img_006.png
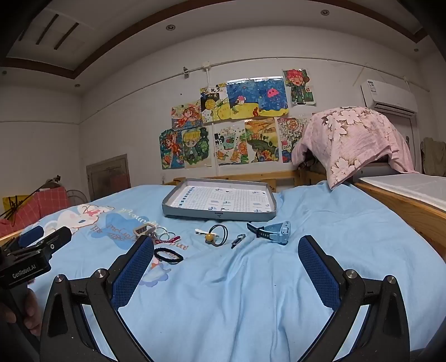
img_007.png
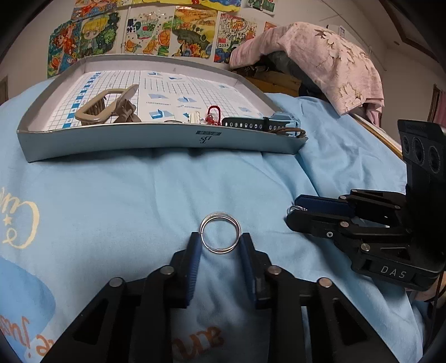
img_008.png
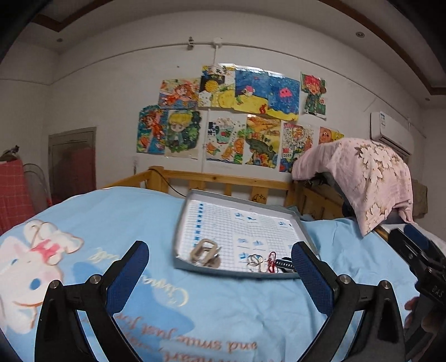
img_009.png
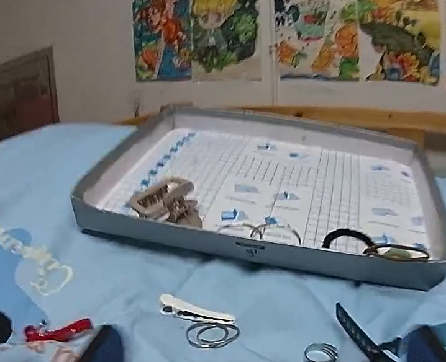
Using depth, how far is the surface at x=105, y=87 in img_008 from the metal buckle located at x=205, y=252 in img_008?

Close to 158.7 centimetres.

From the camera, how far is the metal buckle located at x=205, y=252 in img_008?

Approximately 32.7 centimetres.

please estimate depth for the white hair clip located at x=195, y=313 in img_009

That's 26.2 centimetres.

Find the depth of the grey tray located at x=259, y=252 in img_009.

That's 29.2 centimetres.

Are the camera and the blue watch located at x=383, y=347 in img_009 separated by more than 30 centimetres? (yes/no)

No

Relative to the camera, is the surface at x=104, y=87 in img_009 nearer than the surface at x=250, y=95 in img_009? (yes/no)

No

